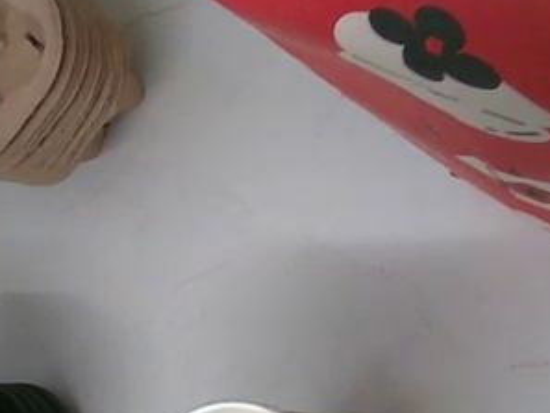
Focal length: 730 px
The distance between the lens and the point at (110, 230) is 422 millimetres.
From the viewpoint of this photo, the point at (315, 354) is 345 millimetres away.
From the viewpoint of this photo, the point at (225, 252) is 380 millimetres away.
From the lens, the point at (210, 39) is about 410 millimetres away.
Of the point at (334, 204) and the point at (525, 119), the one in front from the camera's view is the point at (525, 119).
